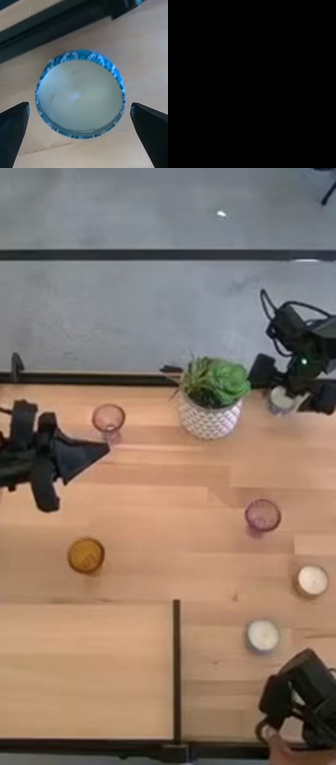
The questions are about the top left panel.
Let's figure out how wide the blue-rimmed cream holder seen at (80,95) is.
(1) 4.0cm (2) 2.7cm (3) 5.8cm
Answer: (3)
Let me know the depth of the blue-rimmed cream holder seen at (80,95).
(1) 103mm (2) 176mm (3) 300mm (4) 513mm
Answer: (1)
